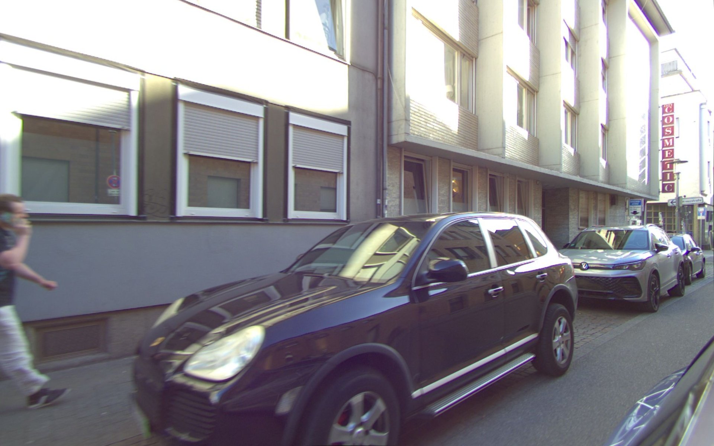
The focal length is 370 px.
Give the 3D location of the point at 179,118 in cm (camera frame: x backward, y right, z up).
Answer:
(-466, -218, 123)

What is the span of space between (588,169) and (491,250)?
13350 millimetres

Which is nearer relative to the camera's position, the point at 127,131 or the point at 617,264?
the point at 127,131

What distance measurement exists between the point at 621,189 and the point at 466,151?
1183 centimetres

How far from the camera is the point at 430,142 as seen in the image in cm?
728

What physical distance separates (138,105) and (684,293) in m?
11.5

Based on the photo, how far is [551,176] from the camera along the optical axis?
11.8 meters

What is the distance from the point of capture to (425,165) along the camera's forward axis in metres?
8.39

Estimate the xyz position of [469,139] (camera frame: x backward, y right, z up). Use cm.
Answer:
(-912, 290, 187)

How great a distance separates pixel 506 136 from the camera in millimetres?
9163

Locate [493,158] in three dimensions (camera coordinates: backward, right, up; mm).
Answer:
(-8856, 3389, 1385)

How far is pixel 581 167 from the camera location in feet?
45.9

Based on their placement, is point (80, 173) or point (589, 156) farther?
point (589, 156)

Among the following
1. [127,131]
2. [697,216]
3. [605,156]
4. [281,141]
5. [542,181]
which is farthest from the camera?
[697,216]

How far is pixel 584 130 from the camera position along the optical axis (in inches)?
555

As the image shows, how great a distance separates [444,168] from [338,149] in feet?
10.3

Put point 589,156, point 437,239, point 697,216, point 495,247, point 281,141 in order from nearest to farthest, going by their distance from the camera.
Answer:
1. point 437,239
2. point 495,247
3. point 281,141
4. point 589,156
5. point 697,216

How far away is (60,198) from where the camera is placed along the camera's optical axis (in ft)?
13.1

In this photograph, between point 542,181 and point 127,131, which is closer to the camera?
point 127,131

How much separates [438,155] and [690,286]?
300 inches

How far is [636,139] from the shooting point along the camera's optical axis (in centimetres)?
1800

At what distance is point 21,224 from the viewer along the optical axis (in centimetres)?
309

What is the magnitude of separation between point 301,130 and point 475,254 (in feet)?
11.6
